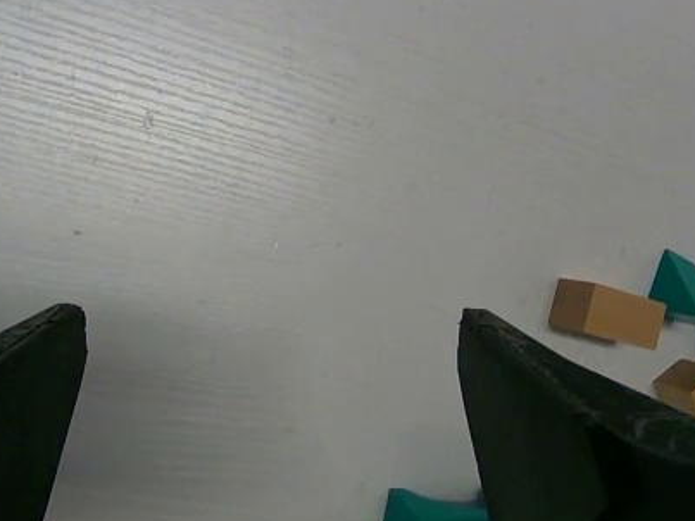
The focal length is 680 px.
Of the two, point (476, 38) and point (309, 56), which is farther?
point (476, 38)

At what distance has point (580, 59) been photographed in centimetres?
35.1

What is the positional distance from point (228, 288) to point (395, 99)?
0.114m

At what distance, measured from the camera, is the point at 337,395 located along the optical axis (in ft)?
1.007

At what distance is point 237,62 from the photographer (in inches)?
10.79

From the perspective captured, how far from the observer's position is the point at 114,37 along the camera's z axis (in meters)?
0.252

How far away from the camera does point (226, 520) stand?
0.949 ft

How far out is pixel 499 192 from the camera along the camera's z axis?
0.336m

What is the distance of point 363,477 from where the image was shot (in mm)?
316

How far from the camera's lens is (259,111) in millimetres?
280

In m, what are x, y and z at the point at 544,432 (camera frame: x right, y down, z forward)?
(0.028, 0.024, 0.100)

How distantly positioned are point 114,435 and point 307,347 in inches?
3.48

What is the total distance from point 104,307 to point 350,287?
4.22 inches

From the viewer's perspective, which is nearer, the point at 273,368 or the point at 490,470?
the point at 490,470

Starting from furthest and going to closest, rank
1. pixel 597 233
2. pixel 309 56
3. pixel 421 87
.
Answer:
pixel 597 233 → pixel 421 87 → pixel 309 56

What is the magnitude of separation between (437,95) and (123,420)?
19.9cm

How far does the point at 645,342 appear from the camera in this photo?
35.2 centimetres

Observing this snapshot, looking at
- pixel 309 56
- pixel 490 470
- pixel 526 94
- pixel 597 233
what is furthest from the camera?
pixel 597 233

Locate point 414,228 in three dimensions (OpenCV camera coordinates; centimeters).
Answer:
(3.0, -1.5, 31.7)

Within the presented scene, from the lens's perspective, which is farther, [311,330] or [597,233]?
[597,233]

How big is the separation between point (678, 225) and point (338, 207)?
0.209 meters

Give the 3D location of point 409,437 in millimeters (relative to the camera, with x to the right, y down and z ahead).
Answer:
(29, 83, 325)

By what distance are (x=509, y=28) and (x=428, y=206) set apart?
0.096m
